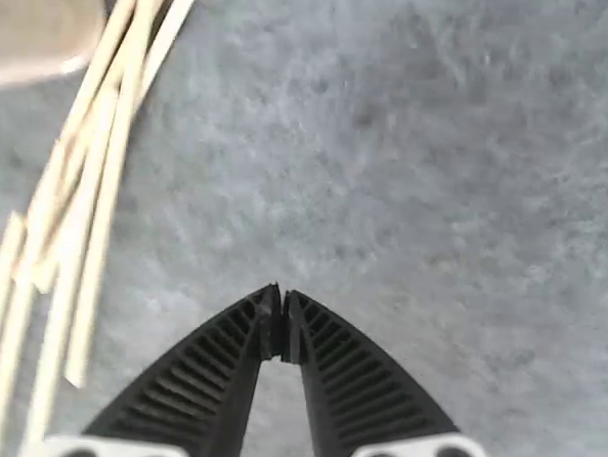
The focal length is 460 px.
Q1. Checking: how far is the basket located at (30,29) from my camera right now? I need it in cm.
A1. About 16.2 cm.

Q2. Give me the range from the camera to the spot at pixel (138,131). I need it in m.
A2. About 0.184 m.

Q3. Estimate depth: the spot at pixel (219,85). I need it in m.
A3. About 0.178 m.

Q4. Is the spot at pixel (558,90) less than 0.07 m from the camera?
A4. No.

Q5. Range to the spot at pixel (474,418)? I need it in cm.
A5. About 20.5 cm.

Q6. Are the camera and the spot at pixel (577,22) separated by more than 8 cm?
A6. Yes.

